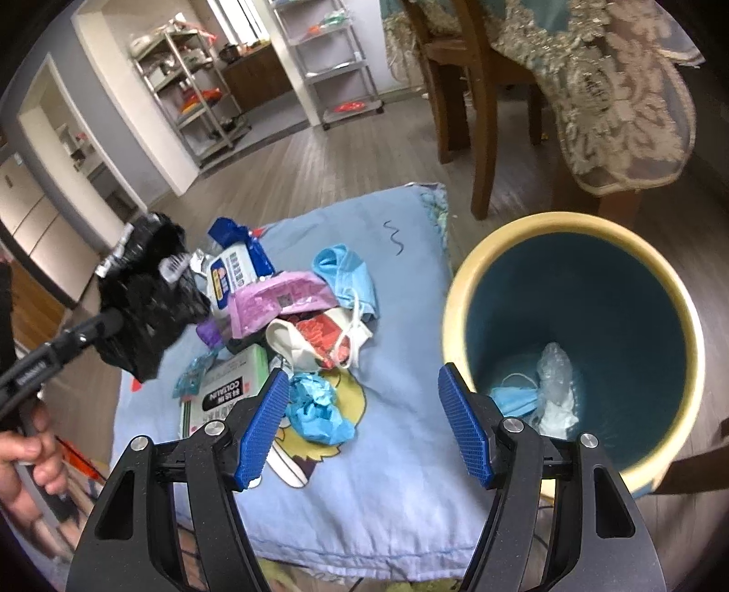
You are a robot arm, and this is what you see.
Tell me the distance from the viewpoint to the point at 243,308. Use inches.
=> 9.6 inches.
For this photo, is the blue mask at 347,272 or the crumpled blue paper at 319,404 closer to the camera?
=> The crumpled blue paper.
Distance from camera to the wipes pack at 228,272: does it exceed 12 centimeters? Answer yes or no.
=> Yes.
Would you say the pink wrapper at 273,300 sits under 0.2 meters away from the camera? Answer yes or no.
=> No.
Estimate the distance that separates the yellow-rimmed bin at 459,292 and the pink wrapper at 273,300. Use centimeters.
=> 16.5 centimeters.
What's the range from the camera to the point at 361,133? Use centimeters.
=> 114.0 centimeters.
